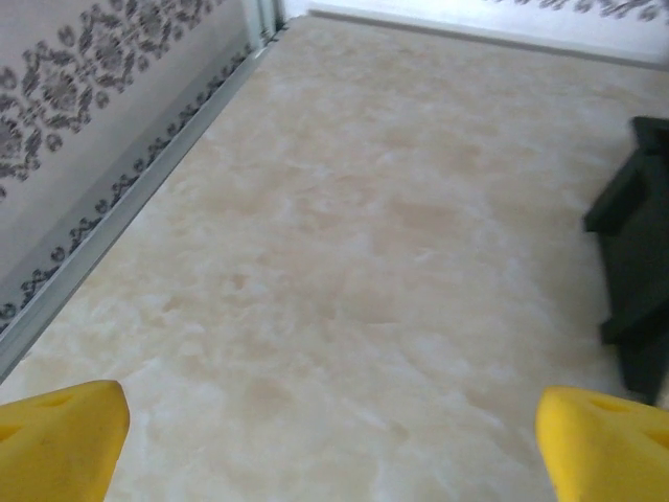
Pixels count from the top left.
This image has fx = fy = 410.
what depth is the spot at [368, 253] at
I'd say 304 millimeters.

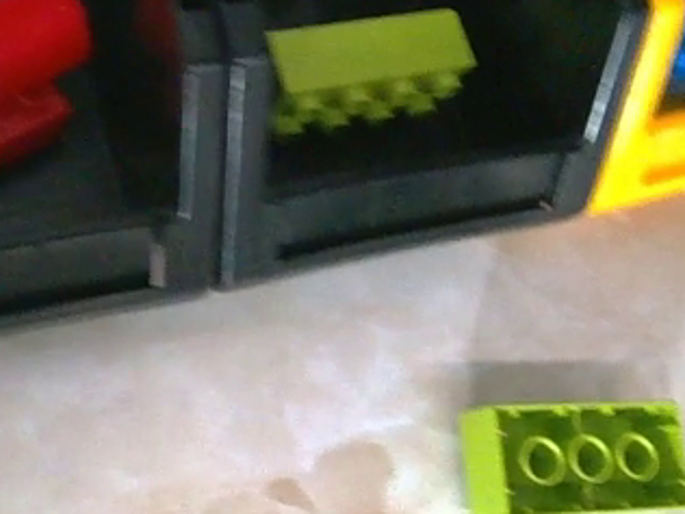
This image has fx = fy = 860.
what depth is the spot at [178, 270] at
I'd say 209 millimeters.

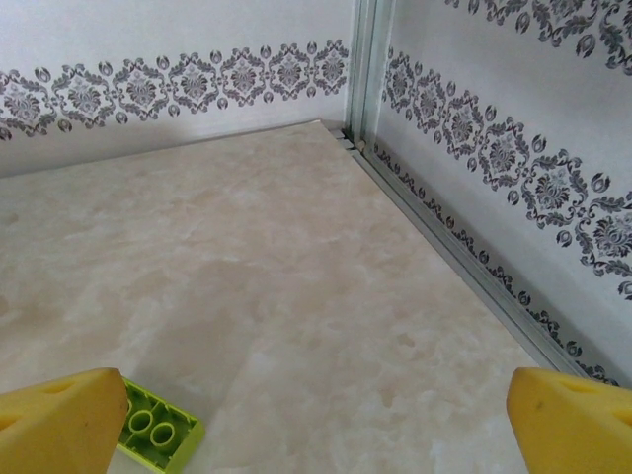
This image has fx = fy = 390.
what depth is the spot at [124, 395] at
I'd say 94 millimeters.

